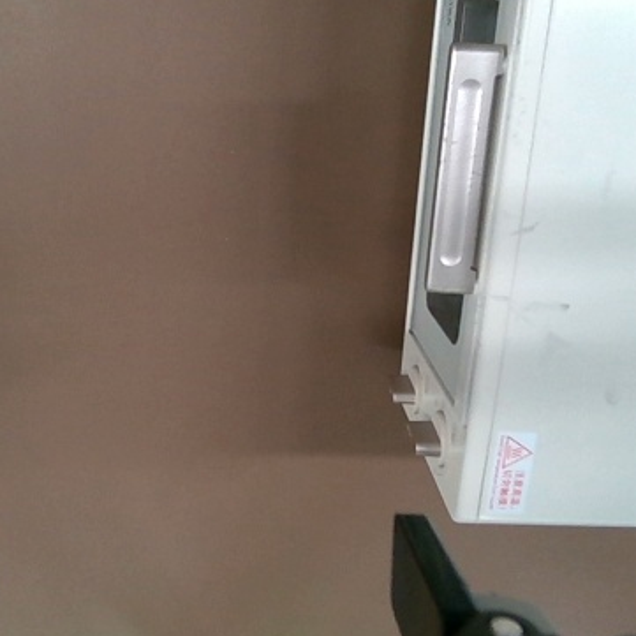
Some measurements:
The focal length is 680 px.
**gripper aperture needed for the handle? In mm, please. Tell me briefly.**
Close to 23 mm.

**Check the length of the handle. In mm, please. Tell me briefly.**
close to 132 mm

